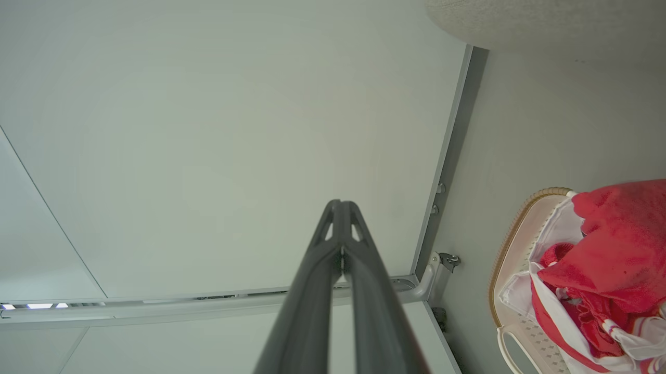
The point at (471, 64) lies at roughly 0.652m from the camera.
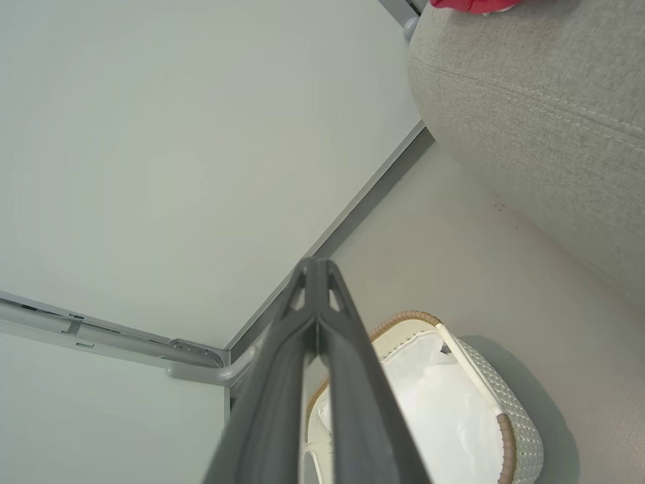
The point at (246, 218) lies at roughly 0.772m from the camera.
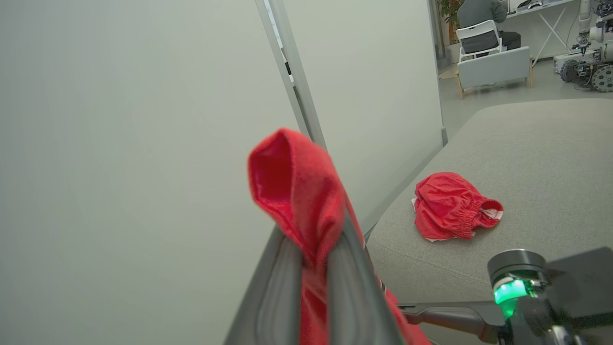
The point at (542, 67) lies at roughly 2.300m from the camera.
